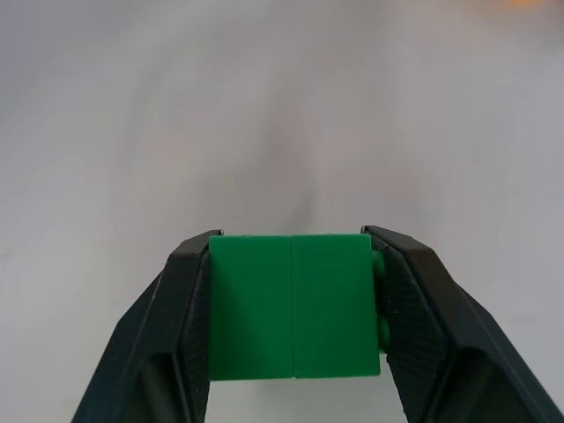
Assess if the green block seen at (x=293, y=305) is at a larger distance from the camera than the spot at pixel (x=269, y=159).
No

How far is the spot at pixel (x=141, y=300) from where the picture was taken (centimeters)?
6.6 cm

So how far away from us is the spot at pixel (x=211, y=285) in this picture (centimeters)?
8.1 cm

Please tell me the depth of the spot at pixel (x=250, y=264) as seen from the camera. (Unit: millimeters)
81 mm

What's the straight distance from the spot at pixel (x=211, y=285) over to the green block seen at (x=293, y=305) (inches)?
0.8 in

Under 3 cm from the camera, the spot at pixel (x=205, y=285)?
No

